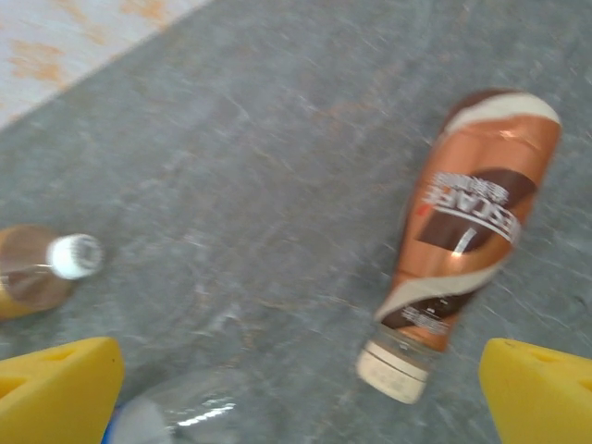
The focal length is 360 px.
1. Which way across the photo must the white cap near (75, 256) be dragged so that it reaches the brown bottle near (479, 180)? Answer right or left.
right
2. To get to the white cap near (75, 256), what vertical direction in the photo does the brown bottle near (479, 180) need to move in?
down
